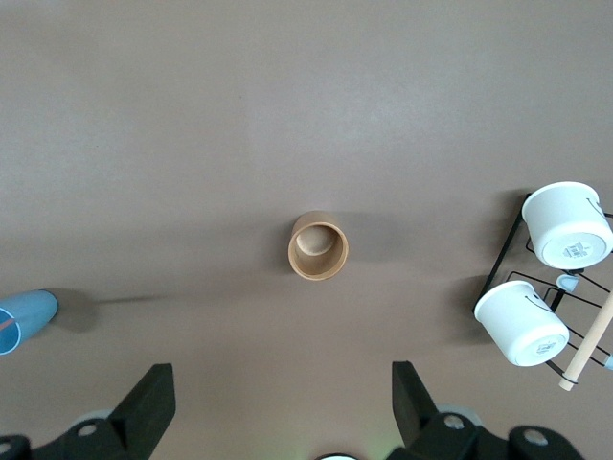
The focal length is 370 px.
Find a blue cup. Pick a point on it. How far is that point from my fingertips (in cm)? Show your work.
Where the fingertips would meet: at (284, 366), depth ≈ 16.4 cm
Blue cup: at (25, 321), depth ≈ 55.5 cm
Ahead = object depth − fingertip depth = 55.5 − 16.4 = 39.1 cm
Right of the fingertips ≈ -41.8 cm
Down from the fingertips ≈ 7.6 cm
Total distance = √(ahead² + right² + down²) = √(39.1² + (-41.8)² + 7.6²) = 57.7 cm
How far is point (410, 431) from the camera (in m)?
0.121
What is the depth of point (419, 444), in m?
0.095
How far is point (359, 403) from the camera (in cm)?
68.3
